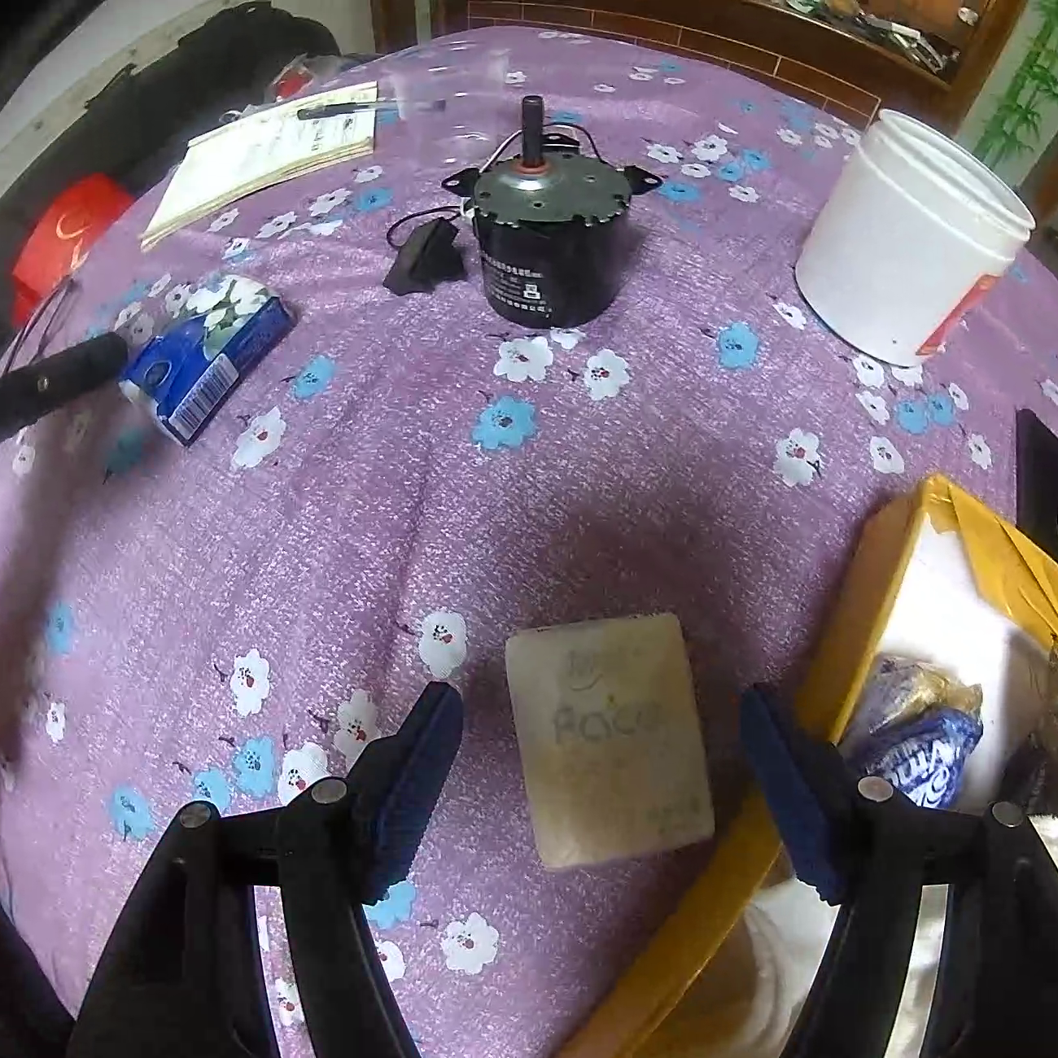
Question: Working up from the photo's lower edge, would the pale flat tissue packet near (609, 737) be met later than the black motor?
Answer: no

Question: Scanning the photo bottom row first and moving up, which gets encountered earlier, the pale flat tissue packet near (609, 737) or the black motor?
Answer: the pale flat tissue packet

